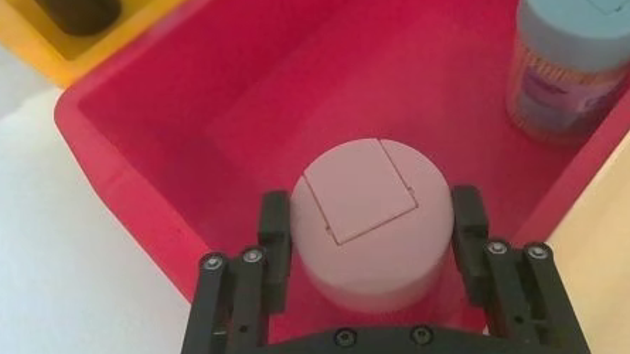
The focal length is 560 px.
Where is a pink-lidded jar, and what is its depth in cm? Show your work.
Location: (368, 255)
Edge pixels: (372, 138), (372, 313)
Apparent span = 313 - 138 = 175 px
Real span ≈ 4.7 cm
Depth = focal length * real span / apparent span = 560 * 4.7 / 175 = 15.0 cm
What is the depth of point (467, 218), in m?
0.147
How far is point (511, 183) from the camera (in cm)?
25.1
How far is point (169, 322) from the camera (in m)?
0.246
